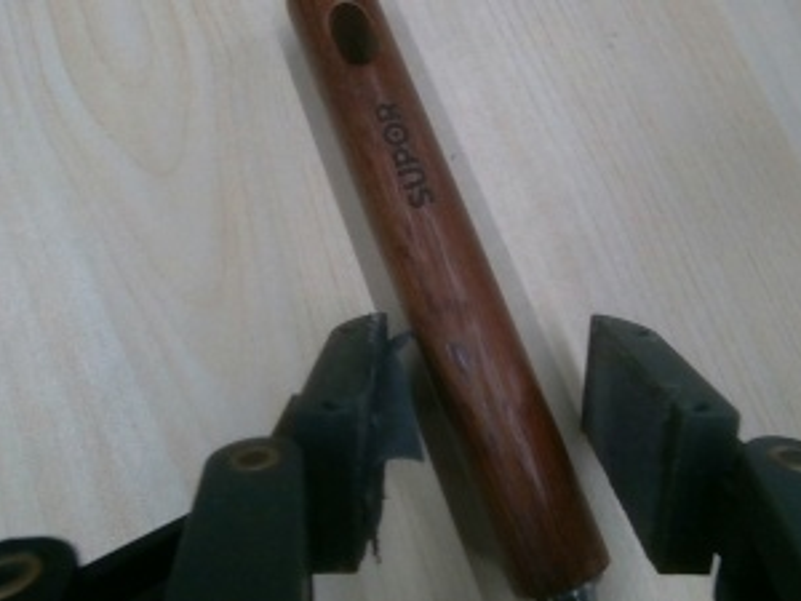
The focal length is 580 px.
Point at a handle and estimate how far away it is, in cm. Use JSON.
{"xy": [444, 281], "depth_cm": 10.1}
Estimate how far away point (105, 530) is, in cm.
10.8
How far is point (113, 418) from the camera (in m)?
0.112
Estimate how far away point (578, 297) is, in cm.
11.8
